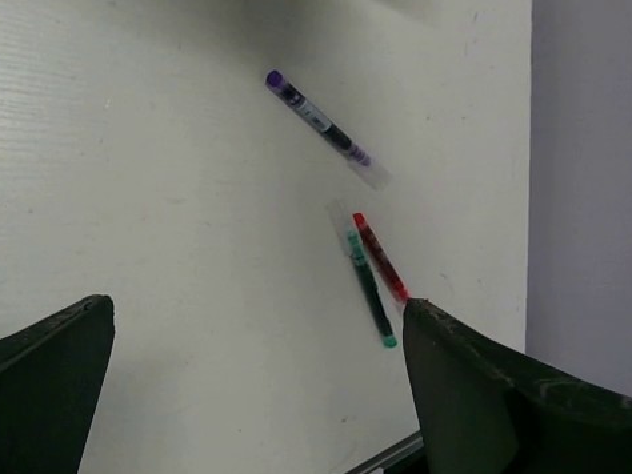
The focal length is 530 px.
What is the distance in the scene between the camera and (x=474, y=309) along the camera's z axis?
57.5 cm

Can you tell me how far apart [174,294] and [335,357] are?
0.509 ft

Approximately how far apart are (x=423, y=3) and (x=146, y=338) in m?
0.381

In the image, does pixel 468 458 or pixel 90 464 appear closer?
pixel 468 458

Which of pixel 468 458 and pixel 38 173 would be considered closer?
pixel 468 458

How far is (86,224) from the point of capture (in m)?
0.240

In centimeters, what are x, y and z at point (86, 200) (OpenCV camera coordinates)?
(-10.9, -1.7, 23.9)

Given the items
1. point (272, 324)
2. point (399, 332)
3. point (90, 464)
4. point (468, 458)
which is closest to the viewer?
point (468, 458)

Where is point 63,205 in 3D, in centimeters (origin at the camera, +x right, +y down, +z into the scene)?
(-11.6, -1.4, 23.1)

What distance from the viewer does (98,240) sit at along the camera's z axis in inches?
9.63

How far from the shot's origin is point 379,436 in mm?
441

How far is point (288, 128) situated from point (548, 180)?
500 mm

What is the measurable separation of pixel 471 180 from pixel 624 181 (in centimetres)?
24.4

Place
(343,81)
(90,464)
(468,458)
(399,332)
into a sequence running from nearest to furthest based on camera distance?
(468,458) < (90,464) < (343,81) < (399,332)

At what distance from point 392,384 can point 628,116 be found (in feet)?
1.528

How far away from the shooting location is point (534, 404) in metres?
0.076

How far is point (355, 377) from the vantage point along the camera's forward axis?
41.1 cm

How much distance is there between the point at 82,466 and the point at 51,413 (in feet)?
0.542

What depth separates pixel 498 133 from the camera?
1.994 feet

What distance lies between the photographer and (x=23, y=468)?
3.64 inches

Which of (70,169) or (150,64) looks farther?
(150,64)

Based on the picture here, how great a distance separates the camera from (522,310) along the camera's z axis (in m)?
0.688

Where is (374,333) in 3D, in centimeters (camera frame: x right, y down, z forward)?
(4.6, 7.9, 42.9)
